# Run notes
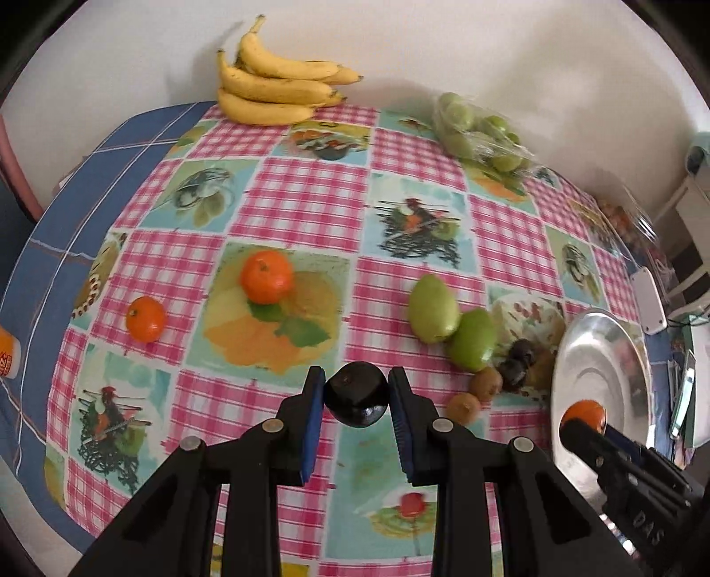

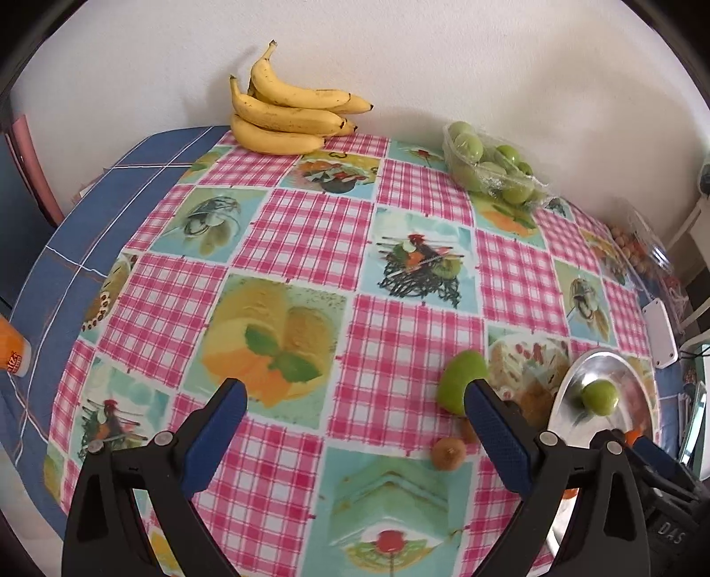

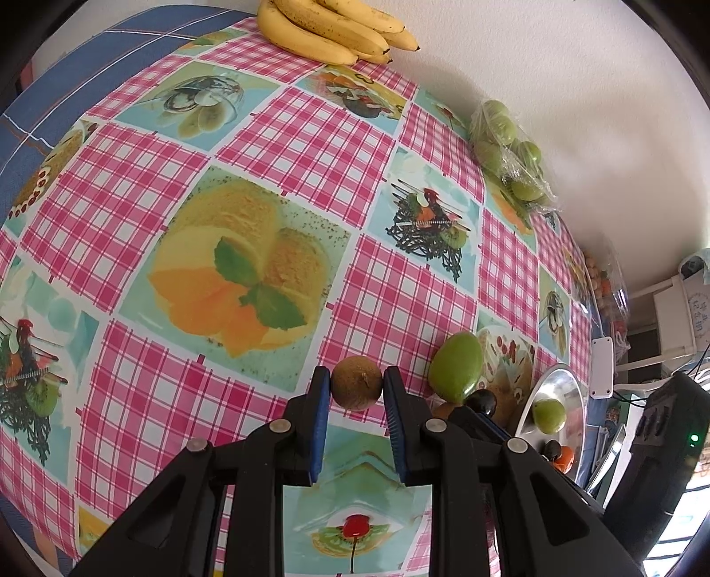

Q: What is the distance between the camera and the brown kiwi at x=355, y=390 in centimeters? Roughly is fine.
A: 11
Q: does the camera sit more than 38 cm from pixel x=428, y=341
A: nope
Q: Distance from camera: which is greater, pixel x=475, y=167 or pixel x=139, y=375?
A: pixel x=475, y=167
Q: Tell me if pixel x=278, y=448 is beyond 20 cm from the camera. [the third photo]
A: nope
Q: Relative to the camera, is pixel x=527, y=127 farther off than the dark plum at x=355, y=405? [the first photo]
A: yep
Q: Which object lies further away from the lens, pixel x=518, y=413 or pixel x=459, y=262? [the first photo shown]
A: pixel x=459, y=262
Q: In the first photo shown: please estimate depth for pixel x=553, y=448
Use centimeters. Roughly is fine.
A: 15
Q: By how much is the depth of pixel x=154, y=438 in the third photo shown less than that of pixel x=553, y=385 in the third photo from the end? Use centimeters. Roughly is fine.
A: 7
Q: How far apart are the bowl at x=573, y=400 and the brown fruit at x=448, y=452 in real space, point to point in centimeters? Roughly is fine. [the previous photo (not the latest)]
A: 16
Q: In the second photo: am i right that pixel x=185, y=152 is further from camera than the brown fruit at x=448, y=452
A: yep
